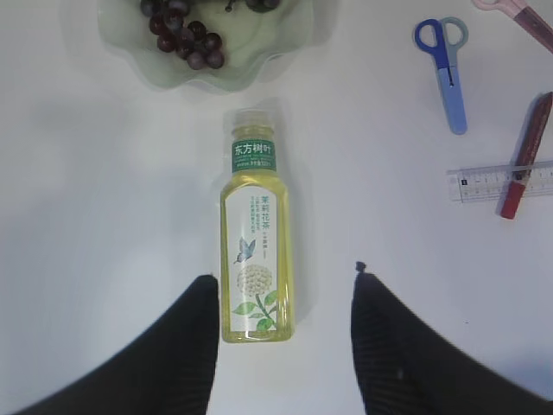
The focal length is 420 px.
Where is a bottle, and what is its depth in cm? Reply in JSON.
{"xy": [256, 244], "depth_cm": 35.5}
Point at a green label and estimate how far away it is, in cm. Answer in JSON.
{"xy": [251, 153], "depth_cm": 38.1}
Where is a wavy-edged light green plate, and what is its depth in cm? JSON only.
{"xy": [256, 38], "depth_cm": 45.1}
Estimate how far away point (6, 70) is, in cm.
46.8
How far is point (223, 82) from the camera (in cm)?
41.2
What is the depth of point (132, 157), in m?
0.44
